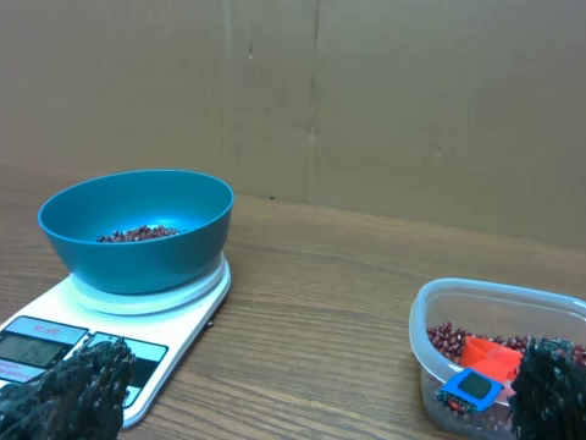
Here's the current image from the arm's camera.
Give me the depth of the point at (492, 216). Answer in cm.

56.9

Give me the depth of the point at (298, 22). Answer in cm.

55.3

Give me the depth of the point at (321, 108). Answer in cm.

59.0

